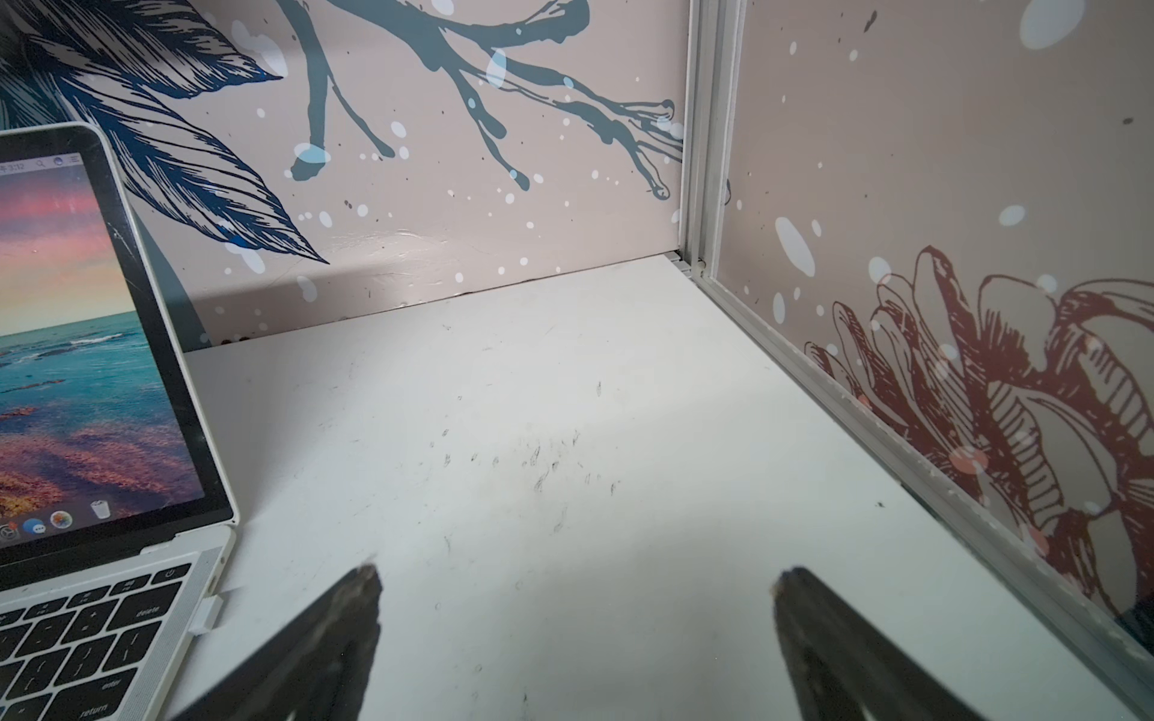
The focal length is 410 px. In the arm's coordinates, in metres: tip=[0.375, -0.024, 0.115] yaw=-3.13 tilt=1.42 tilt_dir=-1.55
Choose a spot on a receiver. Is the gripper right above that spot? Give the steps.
Receiver: pixel (210, 615)
Where the gripper would land: below the image
Offset right in the image ≈ -0.193 m
Offset up in the image ≈ 0.047 m
Image right, in the arm's axes = (cos(yaw), sin(yaw)) = (cos(-3.13), sin(-3.13)) = (-1.000, -0.012)
Image up, in the arm's axes = (-sin(yaw), cos(yaw)) = (0.012, -1.000)
Move = offset right × image right + offset up × image up = -0.193 × (-1.000, -0.012) + 0.047 × (0.012, -1.000) = (0.194, -0.045) m
Target = tip + move = (0.375, -0.024) + (0.194, -0.045) = (0.569, -0.069) m
Length of the move = √(0.194² + (-0.045)²) = 0.199 m
Lined up (within 0.02 m)? 0.199 ≥ 0.02, so no
